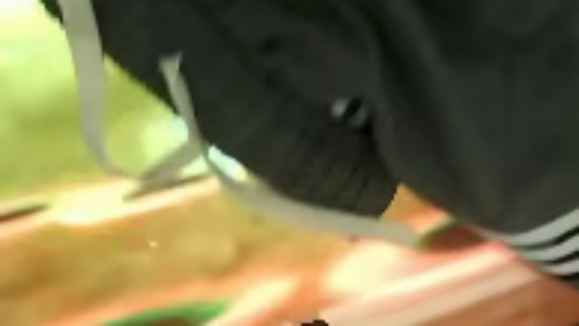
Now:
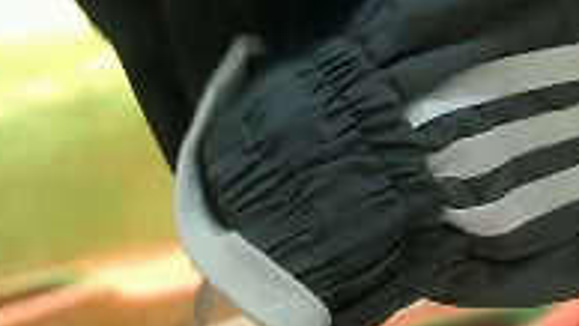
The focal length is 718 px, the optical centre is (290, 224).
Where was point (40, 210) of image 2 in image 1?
[40, 127]
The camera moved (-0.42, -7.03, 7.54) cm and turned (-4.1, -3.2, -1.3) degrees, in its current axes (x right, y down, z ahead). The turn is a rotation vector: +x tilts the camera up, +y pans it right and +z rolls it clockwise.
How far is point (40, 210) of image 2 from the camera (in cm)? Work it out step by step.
Match in image 1: (40, 127)
Lens distortion: small
Without the rotation = (40, 127) rotated by (4.1, 3.2, 1.3) degrees = (84, 71)
Disparity in y = 71 - 210 = -139 px
Pixels from centre = 71 - 224 = -153 px
Depth = (focal length · move down - pixels from centre · move ahead) / disparity = (718 · (-7.03) - (-153) · 7.54) / (-139) = (-5047.54 - (-1153.62)) / (-139) = -3893.92 / (-139) = 28.0 cm
